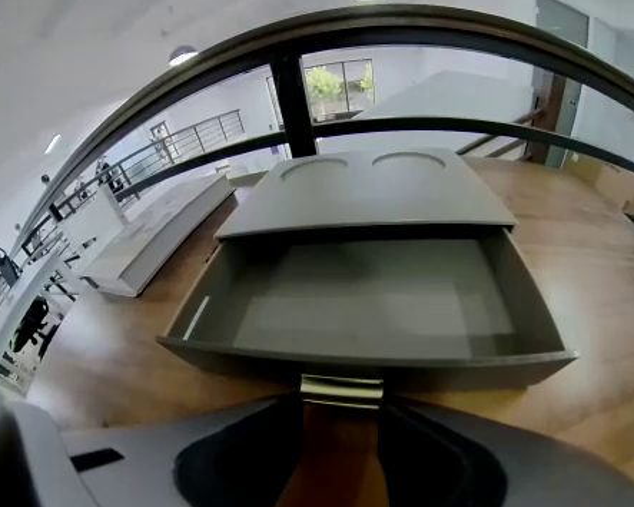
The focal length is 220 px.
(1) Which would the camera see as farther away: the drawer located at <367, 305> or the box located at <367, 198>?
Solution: the box
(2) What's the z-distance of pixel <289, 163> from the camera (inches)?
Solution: 11.4 inches
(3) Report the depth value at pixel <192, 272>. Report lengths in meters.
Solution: 0.247 meters
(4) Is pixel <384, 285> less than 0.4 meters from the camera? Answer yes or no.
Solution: yes
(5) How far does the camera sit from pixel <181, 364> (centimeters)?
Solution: 15.4 centimeters
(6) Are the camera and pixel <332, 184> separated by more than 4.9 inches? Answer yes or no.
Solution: yes
